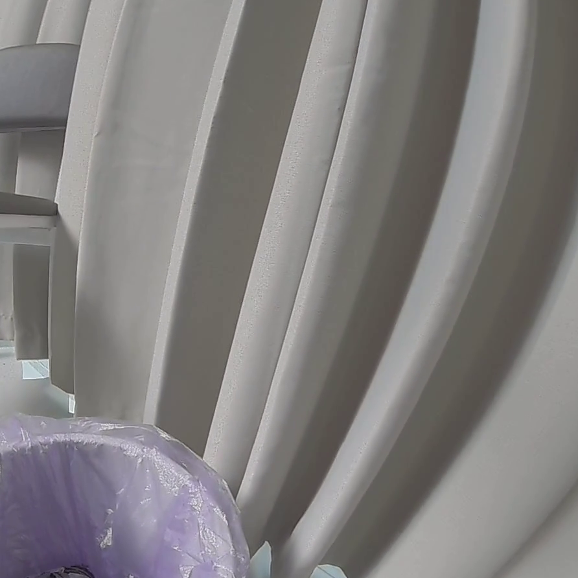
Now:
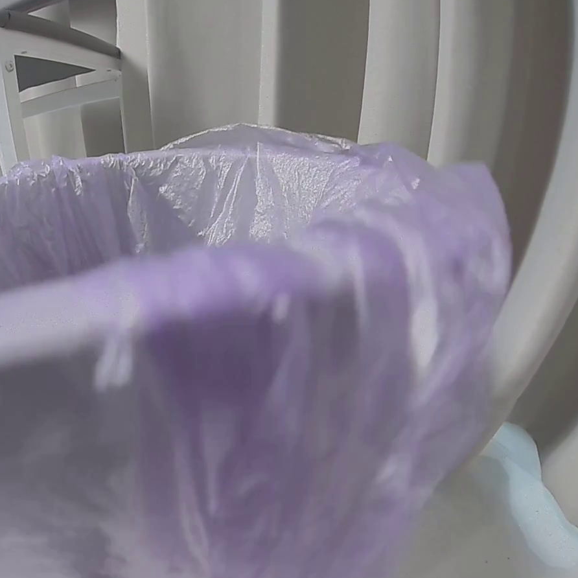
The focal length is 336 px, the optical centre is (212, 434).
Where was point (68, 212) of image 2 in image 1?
[37, 476]
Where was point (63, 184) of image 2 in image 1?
[31, 455]
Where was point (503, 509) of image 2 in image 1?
out of view
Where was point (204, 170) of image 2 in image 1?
[118, 455]
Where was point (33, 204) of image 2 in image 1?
[12, 471]
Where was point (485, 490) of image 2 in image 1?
out of view
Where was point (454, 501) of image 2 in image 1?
out of view
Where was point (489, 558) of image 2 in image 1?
out of view
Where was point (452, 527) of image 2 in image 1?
out of view
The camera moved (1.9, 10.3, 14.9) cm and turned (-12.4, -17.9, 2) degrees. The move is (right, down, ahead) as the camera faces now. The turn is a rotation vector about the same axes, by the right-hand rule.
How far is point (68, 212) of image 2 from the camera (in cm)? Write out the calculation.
In image 1: (37, 476)
Lens distortion: too large to triangulate
Estimated depth ≈ 16.3 cm
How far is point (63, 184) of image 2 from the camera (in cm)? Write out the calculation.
In image 1: (31, 455)
Lens distortion: too large to triangulate
Estimated depth ≈ 15.6 cm
